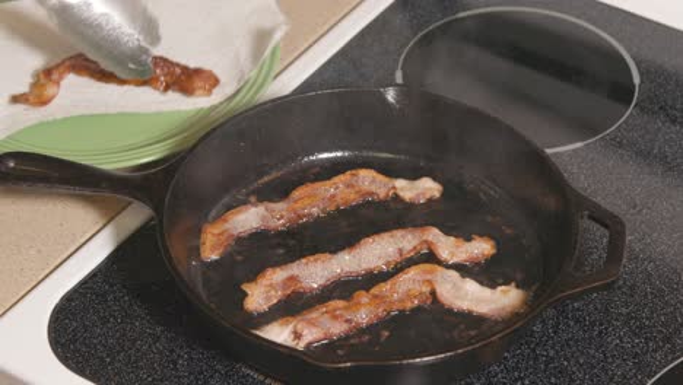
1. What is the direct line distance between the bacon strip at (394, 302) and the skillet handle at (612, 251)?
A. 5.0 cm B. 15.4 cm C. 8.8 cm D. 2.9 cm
B
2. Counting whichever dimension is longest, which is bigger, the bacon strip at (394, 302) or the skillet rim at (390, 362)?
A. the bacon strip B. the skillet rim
B
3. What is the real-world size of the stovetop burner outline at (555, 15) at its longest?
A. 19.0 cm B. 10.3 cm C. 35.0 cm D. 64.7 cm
A
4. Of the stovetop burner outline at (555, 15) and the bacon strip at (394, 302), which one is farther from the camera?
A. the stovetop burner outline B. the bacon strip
A
